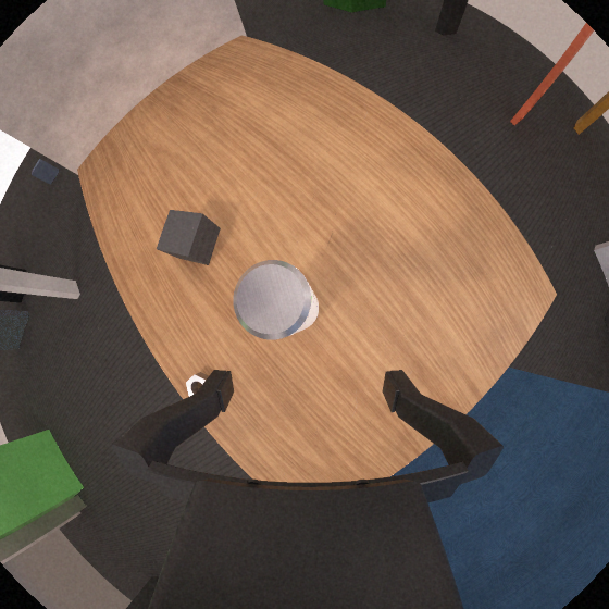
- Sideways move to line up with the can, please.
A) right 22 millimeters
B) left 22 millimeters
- B
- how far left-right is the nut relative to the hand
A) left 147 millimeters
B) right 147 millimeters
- A
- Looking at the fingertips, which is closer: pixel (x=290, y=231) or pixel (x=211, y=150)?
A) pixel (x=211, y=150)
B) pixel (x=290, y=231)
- B
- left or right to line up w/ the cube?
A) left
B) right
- A
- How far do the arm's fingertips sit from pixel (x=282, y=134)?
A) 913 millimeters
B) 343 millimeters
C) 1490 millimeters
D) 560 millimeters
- B
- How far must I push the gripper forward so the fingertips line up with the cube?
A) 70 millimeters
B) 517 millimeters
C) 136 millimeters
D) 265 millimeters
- C
